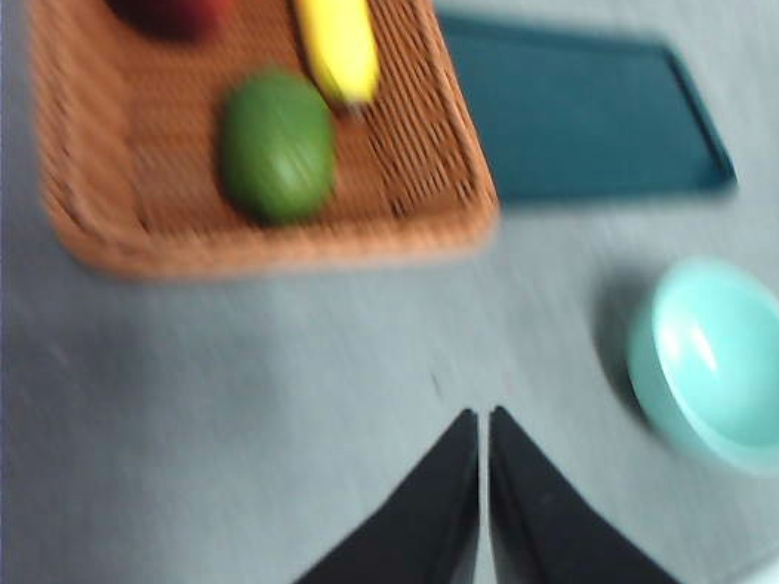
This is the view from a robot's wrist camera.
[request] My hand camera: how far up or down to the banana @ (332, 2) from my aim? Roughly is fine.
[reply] up by 0.08m
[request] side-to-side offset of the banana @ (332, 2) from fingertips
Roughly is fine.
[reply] left by 0.09m
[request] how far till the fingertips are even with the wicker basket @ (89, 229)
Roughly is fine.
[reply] 0.14m
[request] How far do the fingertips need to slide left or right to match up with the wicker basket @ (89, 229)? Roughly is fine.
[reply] left by 0.15m
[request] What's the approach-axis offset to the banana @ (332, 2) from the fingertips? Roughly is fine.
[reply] 0.30m
